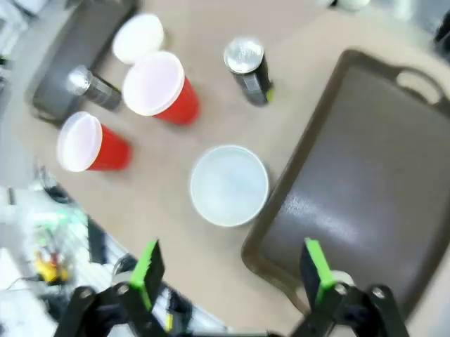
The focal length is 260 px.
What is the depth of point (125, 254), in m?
0.603
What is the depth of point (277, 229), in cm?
36.6
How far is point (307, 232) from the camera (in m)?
0.352
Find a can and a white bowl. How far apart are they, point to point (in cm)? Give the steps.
Can: pixel (244, 57), depth ≈ 29.3 cm
White bowl: pixel (228, 177), depth ≈ 39.5 cm
Gap in the image plane ≈ 15.0 cm
Depth gap = 39.5 - 29.3 = 10.2 cm
Total distance = √(gap in the image plane² + depth gap²) = √(15.0² + 10.2²) = 18.1 cm
